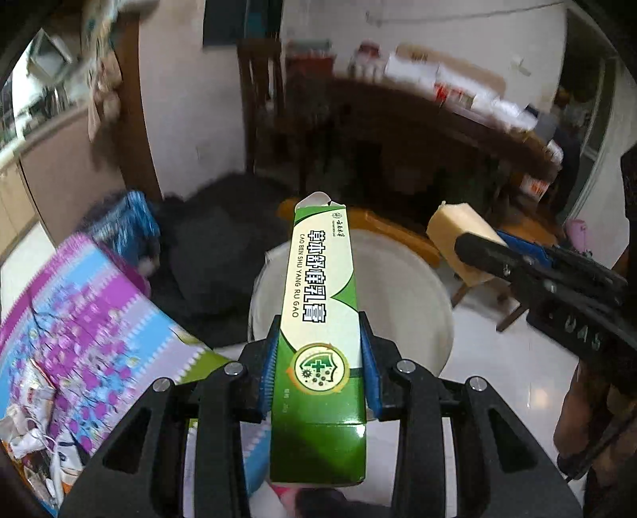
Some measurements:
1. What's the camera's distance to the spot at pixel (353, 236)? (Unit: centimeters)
35.8 centimeters.
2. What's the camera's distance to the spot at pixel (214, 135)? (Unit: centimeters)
110.8 centimeters.
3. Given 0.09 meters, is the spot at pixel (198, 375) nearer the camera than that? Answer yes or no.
No.
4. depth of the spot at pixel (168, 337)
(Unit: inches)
9.2 inches.
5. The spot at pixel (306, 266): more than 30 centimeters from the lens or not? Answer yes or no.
No.
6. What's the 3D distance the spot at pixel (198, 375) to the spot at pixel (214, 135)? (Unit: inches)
51.1 inches.
